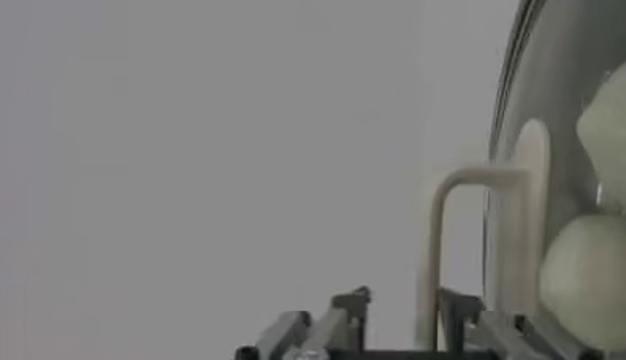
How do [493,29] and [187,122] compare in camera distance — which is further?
[187,122]

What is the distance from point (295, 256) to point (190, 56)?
218 millimetres

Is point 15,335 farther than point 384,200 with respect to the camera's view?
Yes

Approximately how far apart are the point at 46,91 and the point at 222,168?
0.185 m

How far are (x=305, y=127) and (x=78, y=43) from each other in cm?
23.2

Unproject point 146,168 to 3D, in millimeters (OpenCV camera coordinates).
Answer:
(-160, -11, 536)

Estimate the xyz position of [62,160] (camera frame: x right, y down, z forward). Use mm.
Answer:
(-242, -19, 545)

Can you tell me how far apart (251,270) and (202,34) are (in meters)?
0.233

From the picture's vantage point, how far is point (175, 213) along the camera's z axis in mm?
535

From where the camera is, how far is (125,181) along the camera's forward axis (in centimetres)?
54.0

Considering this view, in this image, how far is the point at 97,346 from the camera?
0.556 metres

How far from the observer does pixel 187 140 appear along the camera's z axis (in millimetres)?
528

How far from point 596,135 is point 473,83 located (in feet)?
0.847

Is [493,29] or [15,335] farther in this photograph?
[15,335]

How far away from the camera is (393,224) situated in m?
0.504

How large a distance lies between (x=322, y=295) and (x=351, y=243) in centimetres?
5.9

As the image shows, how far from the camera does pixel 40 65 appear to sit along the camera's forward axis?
53.8 cm

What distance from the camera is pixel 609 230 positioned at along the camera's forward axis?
0.267 m

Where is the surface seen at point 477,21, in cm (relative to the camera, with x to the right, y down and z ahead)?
(15.8, -15.1, 48.0)

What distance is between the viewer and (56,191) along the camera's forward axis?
54.9 cm

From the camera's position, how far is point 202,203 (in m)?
0.531
